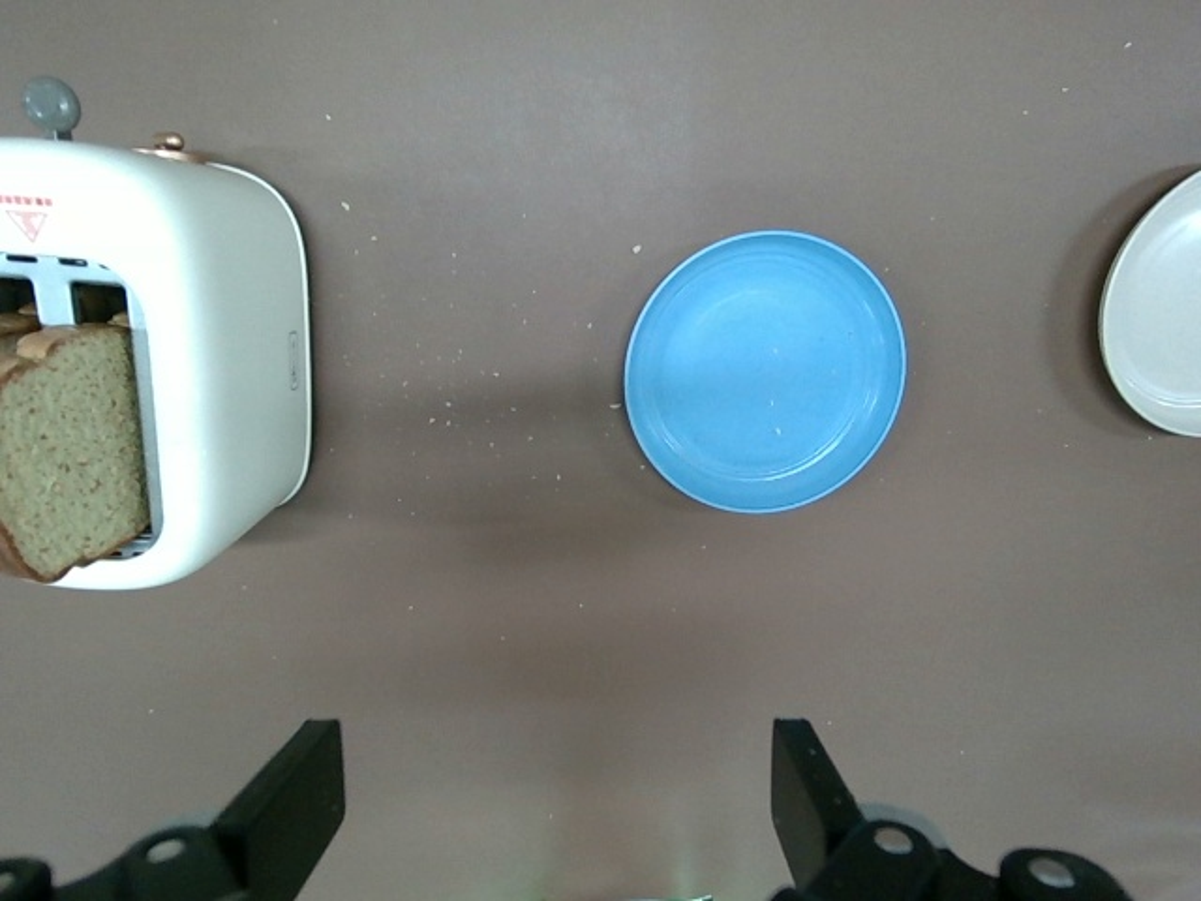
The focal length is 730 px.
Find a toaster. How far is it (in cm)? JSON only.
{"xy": [164, 235], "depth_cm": 33.5}
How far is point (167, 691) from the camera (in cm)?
57.7
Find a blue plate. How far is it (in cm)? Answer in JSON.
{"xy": [764, 361], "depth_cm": 52.0}
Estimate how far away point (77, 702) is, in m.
0.57
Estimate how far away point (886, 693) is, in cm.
61.3
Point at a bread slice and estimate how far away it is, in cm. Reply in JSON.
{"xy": [72, 468], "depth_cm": 32.8}
